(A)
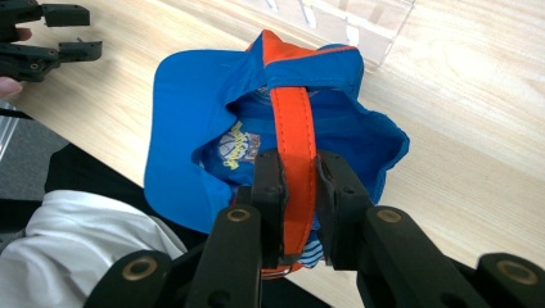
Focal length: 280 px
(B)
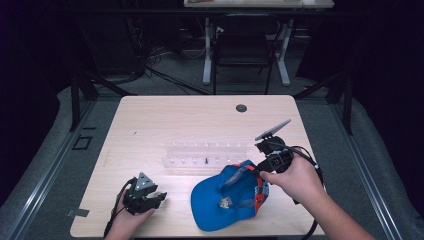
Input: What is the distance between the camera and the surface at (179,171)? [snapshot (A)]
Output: 29.7 centimeters
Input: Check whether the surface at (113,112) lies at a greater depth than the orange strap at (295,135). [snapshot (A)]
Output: yes
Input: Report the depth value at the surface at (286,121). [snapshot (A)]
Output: 11.8 centimeters
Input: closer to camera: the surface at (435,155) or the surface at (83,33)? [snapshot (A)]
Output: the surface at (435,155)
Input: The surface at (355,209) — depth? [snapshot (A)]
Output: 7.5 centimeters
